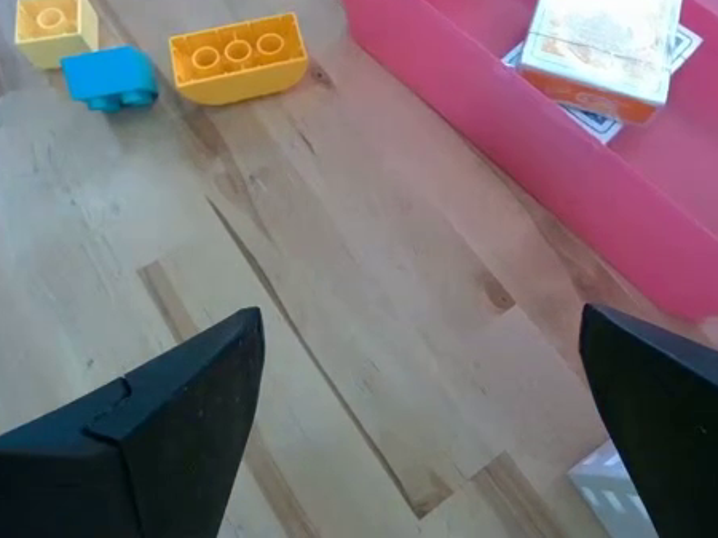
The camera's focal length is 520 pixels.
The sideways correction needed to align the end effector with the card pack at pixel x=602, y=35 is 8.8 centimeters right.
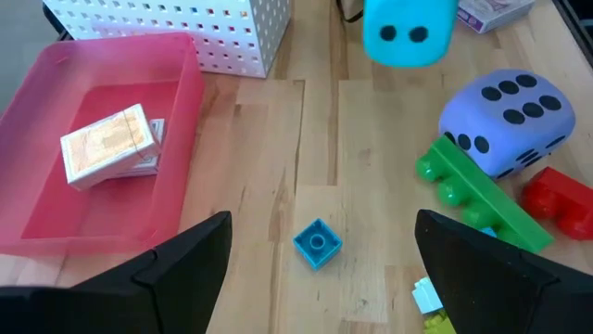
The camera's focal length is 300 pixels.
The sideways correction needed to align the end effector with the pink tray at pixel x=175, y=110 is 13.3 centimeters left.
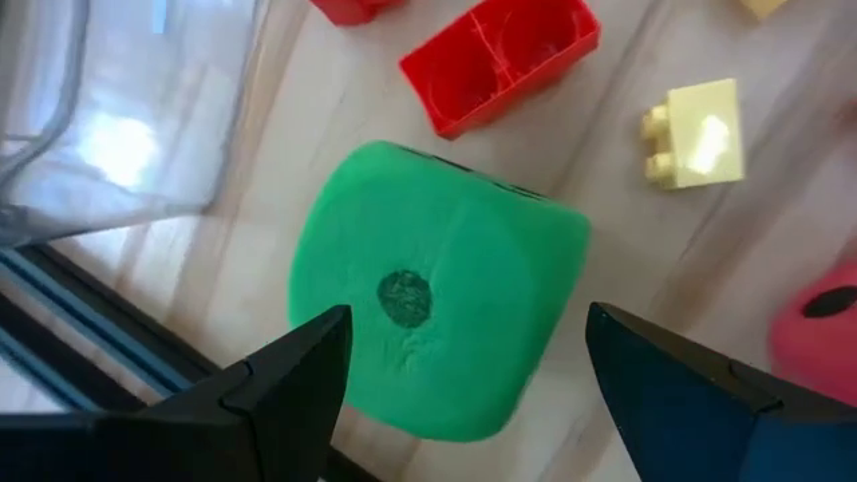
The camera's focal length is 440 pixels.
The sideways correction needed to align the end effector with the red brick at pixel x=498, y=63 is 1.3 centimeters right.
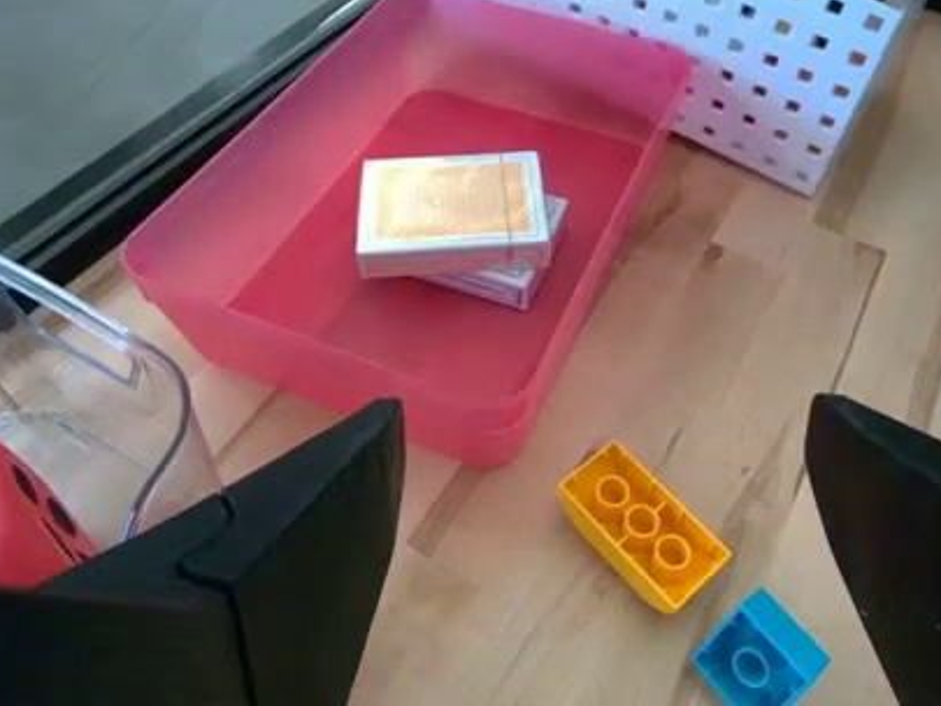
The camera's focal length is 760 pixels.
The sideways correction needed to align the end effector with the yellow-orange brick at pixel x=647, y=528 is 3.0 centimeters right.
